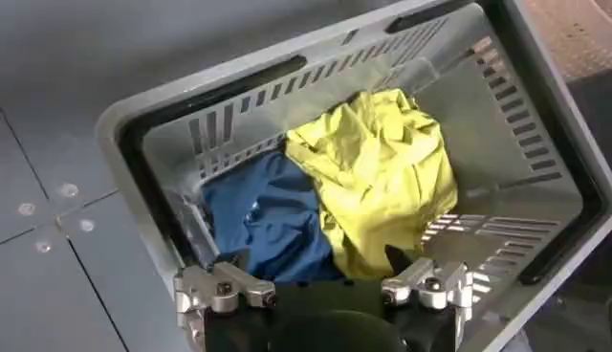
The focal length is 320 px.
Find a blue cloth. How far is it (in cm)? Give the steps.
Pixel: (260, 201)
Endpoints: (216, 243), (318, 210)
Size in pixels = sqrt((318 - 216)^2 + (243 - 210)^2) = 107 px
Real size ≈ 13.0 cm
Distance = focal length * real size / size in pixels = 320 * 13.0 / 107 = 38.9 cm
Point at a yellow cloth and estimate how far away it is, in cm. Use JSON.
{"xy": [370, 153], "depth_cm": 39.9}
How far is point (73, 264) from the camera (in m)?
0.38
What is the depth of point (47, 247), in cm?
37.9
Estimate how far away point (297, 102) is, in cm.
34.5
